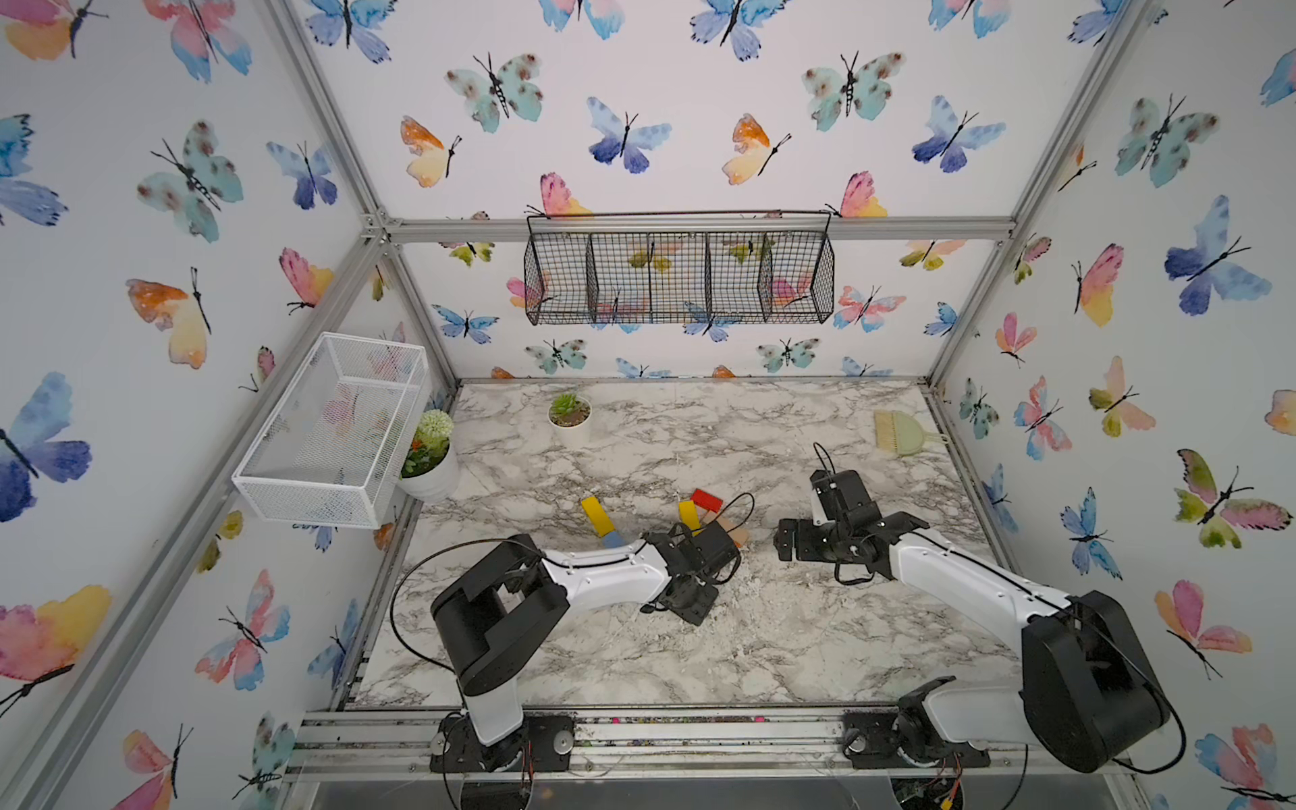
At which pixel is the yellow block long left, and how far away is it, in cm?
(604, 526), 98.3 cm
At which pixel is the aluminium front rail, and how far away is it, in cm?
(801, 738), 76.4 cm
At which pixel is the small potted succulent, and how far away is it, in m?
(570, 414), 1.058 m
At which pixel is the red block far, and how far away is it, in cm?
(705, 499), 103.2 cm
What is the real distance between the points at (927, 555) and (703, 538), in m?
0.28
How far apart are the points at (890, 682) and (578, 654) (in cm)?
50.6
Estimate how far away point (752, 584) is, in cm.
91.5
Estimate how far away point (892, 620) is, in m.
0.87
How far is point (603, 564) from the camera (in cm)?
54.8
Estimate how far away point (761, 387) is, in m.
1.23
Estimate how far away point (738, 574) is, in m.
0.93
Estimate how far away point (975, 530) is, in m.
0.98
